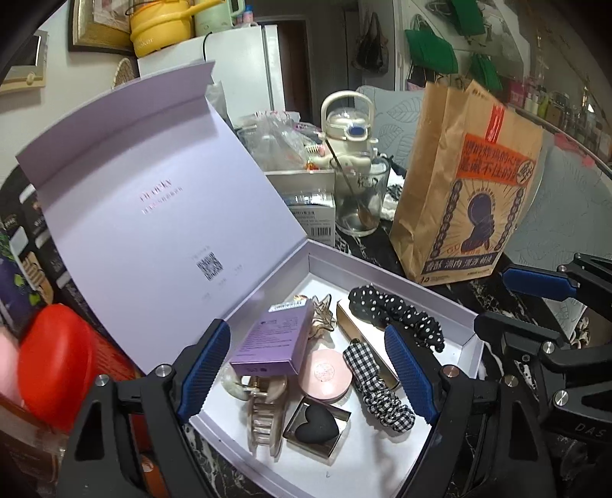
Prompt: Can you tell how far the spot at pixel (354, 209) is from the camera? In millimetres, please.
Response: 350 mm

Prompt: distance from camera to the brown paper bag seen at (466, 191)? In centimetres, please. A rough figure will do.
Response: 19 cm

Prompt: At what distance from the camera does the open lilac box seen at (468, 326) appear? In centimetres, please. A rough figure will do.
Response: 19 cm

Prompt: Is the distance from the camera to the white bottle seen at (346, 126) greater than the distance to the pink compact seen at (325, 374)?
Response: Yes

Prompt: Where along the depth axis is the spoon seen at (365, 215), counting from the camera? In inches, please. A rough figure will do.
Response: 14 in

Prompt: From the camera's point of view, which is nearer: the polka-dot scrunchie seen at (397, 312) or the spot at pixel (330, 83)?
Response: The polka-dot scrunchie seen at (397, 312)

